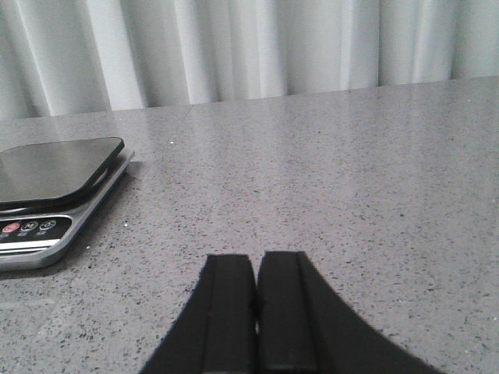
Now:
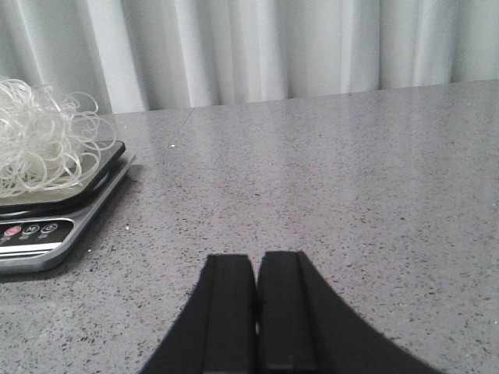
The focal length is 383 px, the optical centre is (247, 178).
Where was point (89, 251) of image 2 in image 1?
[87, 248]
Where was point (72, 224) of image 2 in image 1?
[70, 220]
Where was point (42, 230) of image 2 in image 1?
[40, 227]
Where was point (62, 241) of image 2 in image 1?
[61, 237]
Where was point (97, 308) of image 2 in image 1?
[96, 305]
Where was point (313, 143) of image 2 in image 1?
[313, 140]
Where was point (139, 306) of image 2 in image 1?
[138, 303]
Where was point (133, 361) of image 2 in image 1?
[132, 357]
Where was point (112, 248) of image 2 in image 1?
[111, 245]
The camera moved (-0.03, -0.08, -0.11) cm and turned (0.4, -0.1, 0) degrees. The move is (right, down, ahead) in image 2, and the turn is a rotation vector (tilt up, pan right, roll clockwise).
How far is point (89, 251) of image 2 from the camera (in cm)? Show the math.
Match in image 1: (87, 248)
Lens distortion: small
With the camera's turn undone = (87, 248) rotated by (-0.4, 0.1, 0) degrees = (88, 251)
Parallax in x = 88 - 89 = -1 px, too small to triangulate
Estimated depth: about 30.4 cm
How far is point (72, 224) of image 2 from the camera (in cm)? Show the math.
Match in image 1: (70, 220)
Lens distortion: small
With the camera's turn undone = (70, 220) rotated by (-0.4, 0.1, 0) degrees = (71, 223)
Parallax in x = 71 - 72 = -1 px, too small to triangulate
Estimated depth: about 30.3 cm
